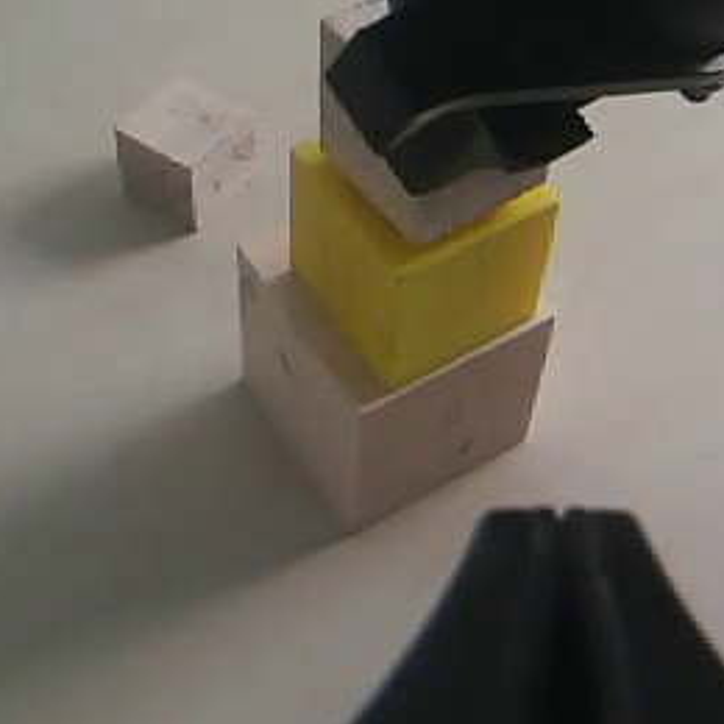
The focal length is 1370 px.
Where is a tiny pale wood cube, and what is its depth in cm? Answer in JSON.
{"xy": [187, 148], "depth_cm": 54.8}
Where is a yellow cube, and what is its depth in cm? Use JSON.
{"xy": [416, 307], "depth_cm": 41.1}
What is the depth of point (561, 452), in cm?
52.2
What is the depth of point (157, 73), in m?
0.627
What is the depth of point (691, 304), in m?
0.579
